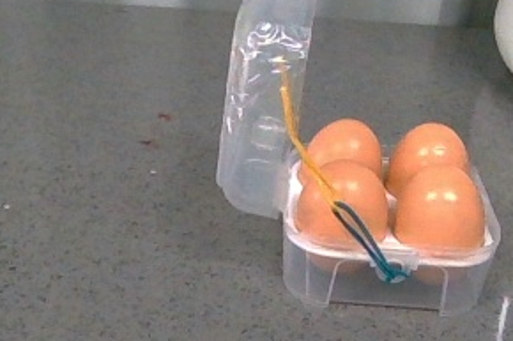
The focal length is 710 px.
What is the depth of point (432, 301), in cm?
32.5
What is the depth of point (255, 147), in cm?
30.2
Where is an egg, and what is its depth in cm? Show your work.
Location: (432, 143)
Endpoints: (387, 168), (460, 141)
Span in pixels = sqrt((460 - 387)^2 + (168 - 141)^2) = 78 px
True span: about 3.8 cm
Distance from the camera = focal length * true span / span in pixels = 710 * 3.8 / 78 = 34.6 cm
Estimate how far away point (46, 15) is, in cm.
72.8
